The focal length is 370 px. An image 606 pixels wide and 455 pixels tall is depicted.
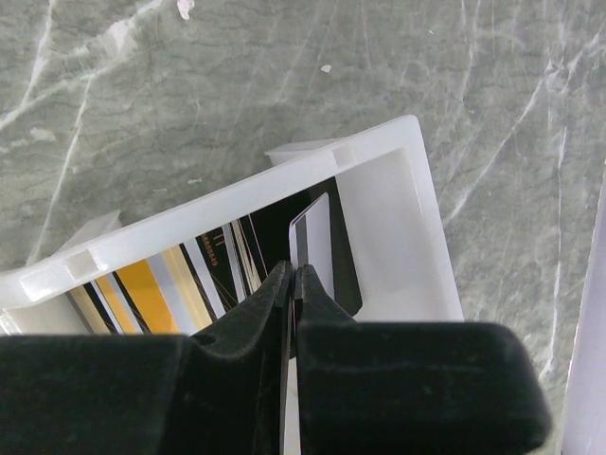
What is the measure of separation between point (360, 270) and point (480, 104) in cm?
14.3

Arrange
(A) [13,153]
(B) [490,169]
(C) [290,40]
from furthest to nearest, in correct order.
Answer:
1. (B) [490,169]
2. (C) [290,40]
3. (A) [13,153]

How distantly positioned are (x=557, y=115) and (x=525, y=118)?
3.5cm

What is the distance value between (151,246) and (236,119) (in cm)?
9.7

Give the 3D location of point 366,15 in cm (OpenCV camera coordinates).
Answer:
(3.2, -11.8, 20.9)

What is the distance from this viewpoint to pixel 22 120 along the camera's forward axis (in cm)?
15.8

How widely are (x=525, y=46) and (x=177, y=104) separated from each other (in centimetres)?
23.9

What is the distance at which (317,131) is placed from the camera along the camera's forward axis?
8.25 inches

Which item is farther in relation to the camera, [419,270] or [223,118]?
[223,118]

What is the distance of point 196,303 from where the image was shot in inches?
7.41

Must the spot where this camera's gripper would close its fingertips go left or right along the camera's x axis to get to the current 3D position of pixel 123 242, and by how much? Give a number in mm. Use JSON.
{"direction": "left", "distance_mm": 54}

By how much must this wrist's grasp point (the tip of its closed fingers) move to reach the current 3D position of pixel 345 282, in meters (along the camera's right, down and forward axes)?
(0.023, 0.016, 0.065)

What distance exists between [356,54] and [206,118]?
93mm

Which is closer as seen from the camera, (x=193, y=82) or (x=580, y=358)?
(x=193, y=82)

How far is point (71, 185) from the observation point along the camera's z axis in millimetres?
168

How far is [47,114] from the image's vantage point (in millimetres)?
161

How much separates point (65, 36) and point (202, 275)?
0.121 meters

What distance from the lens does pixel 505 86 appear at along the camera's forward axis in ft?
0.842

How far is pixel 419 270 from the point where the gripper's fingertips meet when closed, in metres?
0.054

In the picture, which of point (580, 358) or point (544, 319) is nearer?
point (544, 319)

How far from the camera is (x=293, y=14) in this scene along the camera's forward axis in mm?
193

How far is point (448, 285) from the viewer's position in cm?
15.9

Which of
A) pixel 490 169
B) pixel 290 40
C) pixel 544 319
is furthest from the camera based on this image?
pixel 544 319

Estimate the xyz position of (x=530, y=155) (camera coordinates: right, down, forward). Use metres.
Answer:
(0.166, -0.052, 0.278)

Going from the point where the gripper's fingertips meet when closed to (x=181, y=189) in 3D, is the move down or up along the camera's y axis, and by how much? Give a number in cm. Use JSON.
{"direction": "up", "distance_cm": 3.5}

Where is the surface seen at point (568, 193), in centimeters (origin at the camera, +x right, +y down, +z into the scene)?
(21.2, -2.5, 30.2)

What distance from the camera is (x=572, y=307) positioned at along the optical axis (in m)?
0.329
